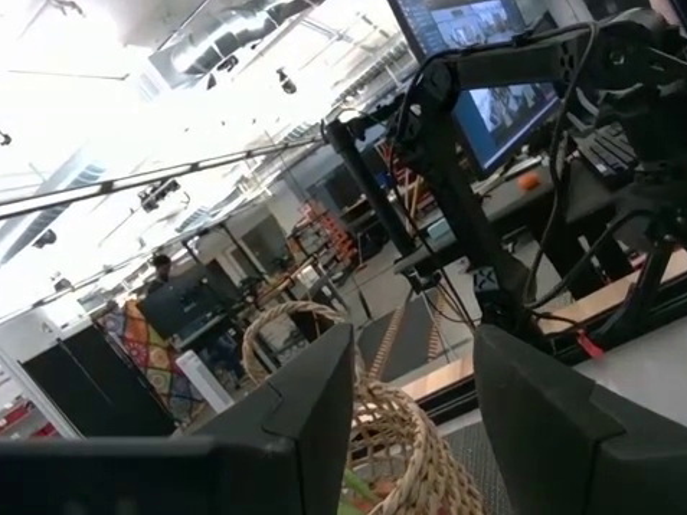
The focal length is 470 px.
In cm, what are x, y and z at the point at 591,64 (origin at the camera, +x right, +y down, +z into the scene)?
(21.6, -16.9, 39.3)

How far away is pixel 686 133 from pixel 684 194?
0.055m

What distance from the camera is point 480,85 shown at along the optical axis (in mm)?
483

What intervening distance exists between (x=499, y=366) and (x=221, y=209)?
5137mm

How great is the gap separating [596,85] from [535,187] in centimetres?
62.7

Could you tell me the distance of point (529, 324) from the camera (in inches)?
25.08

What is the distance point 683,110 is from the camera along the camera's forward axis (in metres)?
0.380

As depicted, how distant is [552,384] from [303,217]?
5120 millimetres

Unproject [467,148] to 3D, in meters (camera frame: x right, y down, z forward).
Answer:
(0.247, -0.216, 0.913)

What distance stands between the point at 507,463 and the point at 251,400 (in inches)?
1.94

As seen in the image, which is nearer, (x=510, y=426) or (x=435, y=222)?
(x=510, y=426)

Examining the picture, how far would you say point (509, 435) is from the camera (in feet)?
0.270

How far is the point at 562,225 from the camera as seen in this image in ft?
3.144

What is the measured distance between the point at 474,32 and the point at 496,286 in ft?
2.382

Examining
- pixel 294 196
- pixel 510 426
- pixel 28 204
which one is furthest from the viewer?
pixel 294 196

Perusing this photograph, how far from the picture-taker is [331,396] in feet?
0.248

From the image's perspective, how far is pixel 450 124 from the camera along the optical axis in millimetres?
572

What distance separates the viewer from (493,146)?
974 mm

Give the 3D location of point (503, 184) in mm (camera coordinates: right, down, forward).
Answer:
(415, -188, 1186)

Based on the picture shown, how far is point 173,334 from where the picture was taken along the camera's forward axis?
4094 mm

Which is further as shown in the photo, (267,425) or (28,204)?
(28,204)

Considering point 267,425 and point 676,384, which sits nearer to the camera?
point 267,425

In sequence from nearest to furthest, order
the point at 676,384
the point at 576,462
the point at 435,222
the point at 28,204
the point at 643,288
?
the point at 576,462 → the point at 676,384 → the point at 643,288 → the point at 435,222 → the point at 28,204
